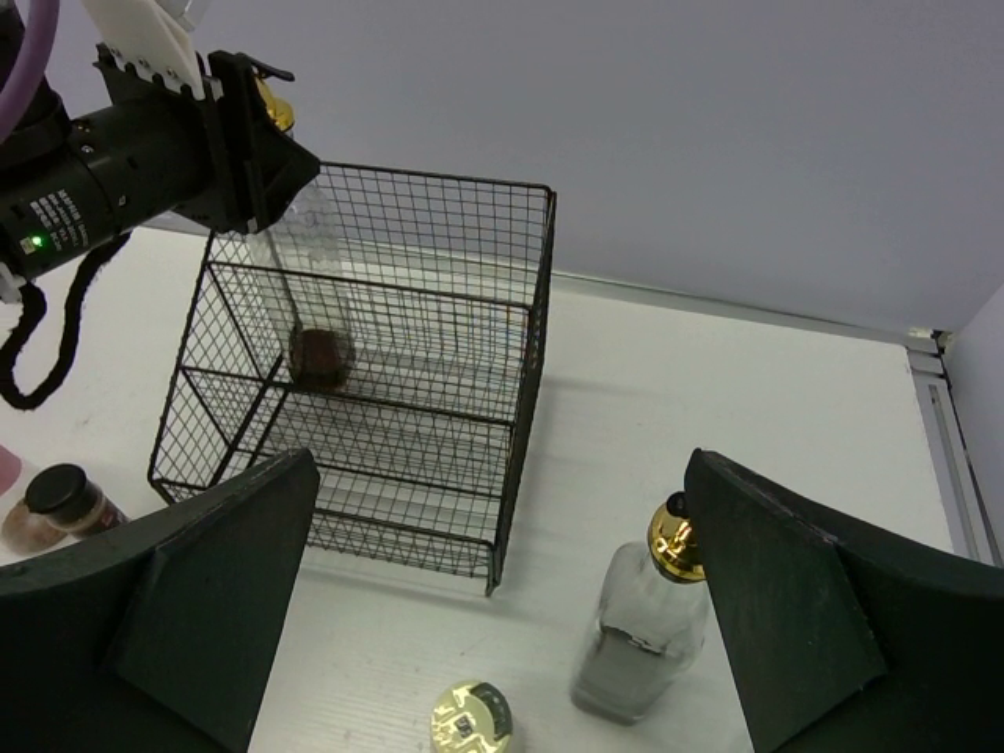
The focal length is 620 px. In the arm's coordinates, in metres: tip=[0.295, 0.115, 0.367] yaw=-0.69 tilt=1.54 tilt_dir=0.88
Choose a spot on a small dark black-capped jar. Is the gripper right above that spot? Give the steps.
Small dark black-capped jar: at (60, 493)
Where the gripper would land: (503, 699)
Offset right in the picture: about -0.321 m
Offset up in the picture: about 0.131 m
Picture right, in the arm's axes = (cos(yaw), sin(yaw)) = (cos(-0.69), sin(-0.69)) = (0.771, -0.637)
Picture up, in the arm's axes = (-sin(yaw), cos(yaw)) = (0.637, 0.771)
Move = offset right * picture right + offset up * picture up = -0.321 * (0.771, -0.637) + 0.131 * (0.637, 0.771) = (-0.164, 0.305) m
Target = tip + move = (0.295, 0.115) + (-0.164, 0.305) = (0.131, 0.420) m
Distance to move = sqrt((-0.164)^2 + 0.305^2) = 0.346 m
Lined up (within 0.02 m)? 0.346 >= 0.02, so no
